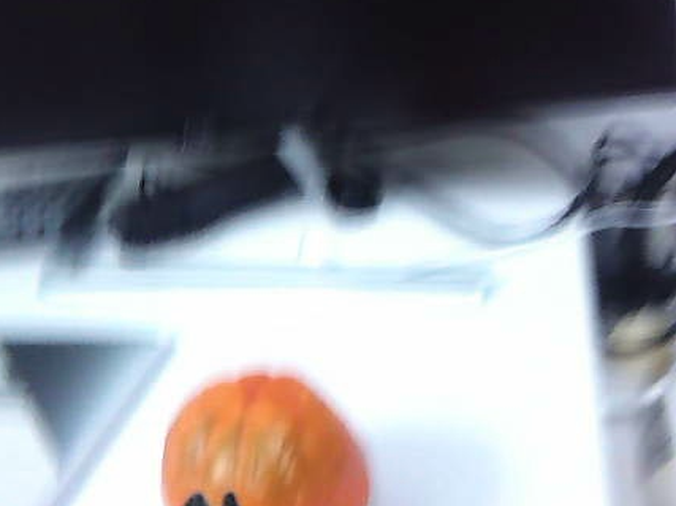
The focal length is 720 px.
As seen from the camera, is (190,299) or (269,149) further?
(269,149)

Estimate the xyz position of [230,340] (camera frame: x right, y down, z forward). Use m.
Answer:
(-0.061, 0.050, 0.406)

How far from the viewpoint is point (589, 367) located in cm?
33.8

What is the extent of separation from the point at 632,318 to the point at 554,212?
84 millimetres

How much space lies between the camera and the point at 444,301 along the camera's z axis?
0.40m

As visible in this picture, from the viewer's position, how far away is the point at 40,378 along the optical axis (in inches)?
15.89

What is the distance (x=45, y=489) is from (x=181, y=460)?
0.12 meters

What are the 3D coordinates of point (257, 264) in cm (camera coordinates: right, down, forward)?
(-5.4, 0.8, 48.2)

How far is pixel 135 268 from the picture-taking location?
0.51 m

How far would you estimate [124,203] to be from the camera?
54.2 cm

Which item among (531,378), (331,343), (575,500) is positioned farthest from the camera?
(331,343)

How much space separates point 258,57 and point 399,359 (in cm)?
19.1

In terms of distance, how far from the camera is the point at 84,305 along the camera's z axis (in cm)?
47.3

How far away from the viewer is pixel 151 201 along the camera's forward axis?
0.53 meters

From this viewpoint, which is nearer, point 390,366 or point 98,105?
point 390,366

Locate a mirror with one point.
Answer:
(84, 381)

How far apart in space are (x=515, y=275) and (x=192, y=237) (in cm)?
23.3

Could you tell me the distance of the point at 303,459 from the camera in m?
0.23
